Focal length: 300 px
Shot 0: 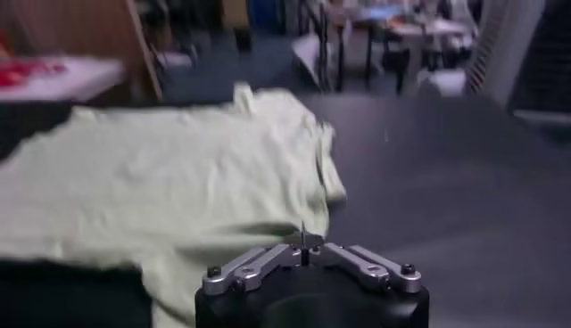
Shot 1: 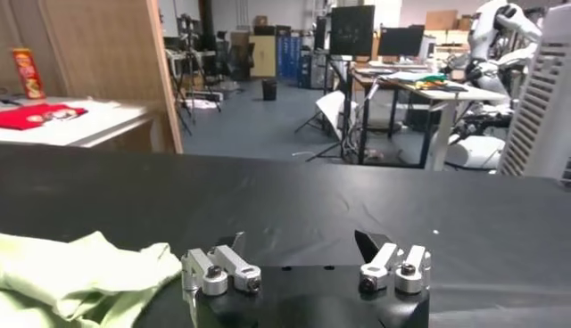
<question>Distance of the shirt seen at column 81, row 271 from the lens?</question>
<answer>314 millimetres</answer>
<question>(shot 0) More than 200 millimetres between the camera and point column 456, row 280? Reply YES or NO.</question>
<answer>YES</answer>
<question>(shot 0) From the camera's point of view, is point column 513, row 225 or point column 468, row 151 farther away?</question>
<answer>Point column 468, row 151</answer>
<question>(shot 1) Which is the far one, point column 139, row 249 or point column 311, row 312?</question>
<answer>Point column 139, row 249</answer>
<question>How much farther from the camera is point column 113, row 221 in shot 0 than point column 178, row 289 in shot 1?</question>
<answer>66 millimetres</answer>
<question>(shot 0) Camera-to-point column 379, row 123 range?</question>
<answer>655 millimetres</answer>
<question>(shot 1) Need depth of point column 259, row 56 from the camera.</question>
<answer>7075 millimetres</answer>
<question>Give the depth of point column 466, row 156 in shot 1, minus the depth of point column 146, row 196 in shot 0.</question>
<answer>1918 millimetres</answer>
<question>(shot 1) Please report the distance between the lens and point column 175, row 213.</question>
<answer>456 millimetres</answer>
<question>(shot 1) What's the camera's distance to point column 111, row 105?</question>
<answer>1140 millimetres</answer>
